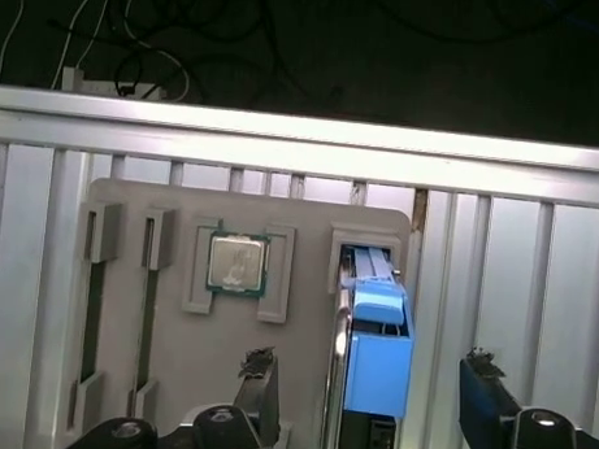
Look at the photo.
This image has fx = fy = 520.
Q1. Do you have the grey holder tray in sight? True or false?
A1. True.

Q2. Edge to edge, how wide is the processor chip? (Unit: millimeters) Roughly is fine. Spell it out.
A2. Thirty-five millimetres.

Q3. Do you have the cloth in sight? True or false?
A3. False.

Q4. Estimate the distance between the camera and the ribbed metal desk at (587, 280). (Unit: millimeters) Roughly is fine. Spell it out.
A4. Three hundred twenty-four millimetres.

